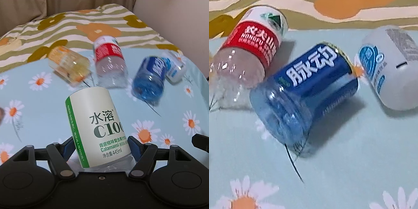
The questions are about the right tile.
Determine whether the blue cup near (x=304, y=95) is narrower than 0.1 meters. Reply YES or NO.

YES

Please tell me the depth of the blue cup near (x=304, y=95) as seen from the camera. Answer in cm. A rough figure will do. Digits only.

23

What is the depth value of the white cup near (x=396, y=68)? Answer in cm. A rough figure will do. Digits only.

24

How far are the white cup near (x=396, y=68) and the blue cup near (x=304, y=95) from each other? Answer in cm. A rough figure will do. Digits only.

8

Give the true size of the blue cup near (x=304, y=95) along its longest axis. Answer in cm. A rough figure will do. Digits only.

10

